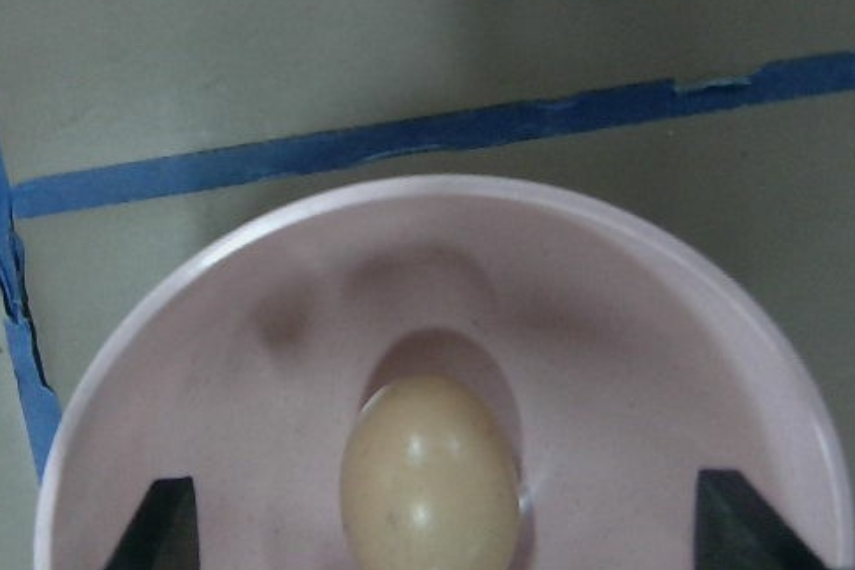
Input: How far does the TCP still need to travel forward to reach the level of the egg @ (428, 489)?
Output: 2.0 cm more.
